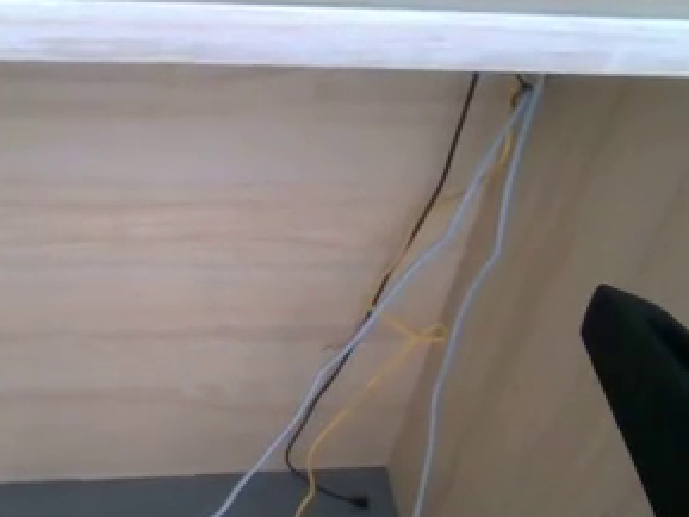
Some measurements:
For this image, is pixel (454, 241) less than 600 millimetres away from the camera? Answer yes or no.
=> No
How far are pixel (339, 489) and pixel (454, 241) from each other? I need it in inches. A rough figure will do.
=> About 18 inches apart.
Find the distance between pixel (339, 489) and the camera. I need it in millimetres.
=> Pixel (339, 489) sits about 1183 millimetres away.
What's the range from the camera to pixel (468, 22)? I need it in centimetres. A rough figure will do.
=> The depth is 26 centimetres.
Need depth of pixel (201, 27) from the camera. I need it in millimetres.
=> I'd estimate 242 millimetres.
